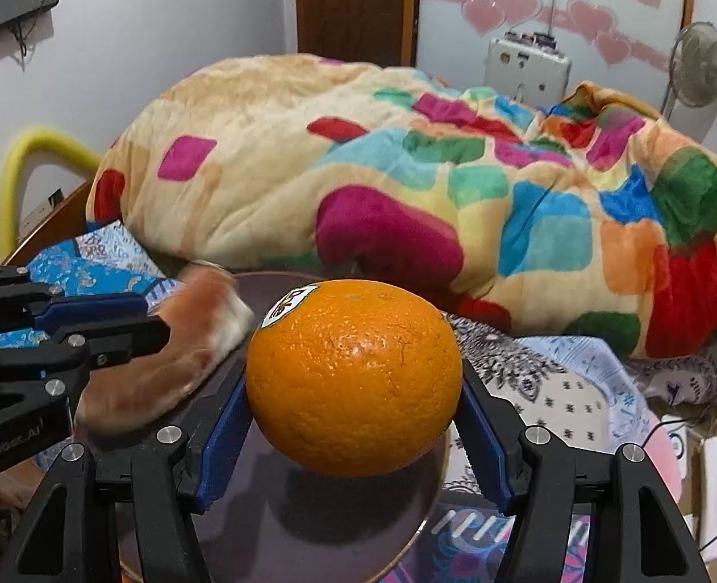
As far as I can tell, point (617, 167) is 18.6 inches from the camera.
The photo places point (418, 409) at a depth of 3.3 inches.
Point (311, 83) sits 25.7 inches from the camera.
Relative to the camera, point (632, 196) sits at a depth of 15.8 inches.
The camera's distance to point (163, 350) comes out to 6.3 inches.
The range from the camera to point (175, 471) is 2.5 inches.
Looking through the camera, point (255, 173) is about 16.3 inches away.
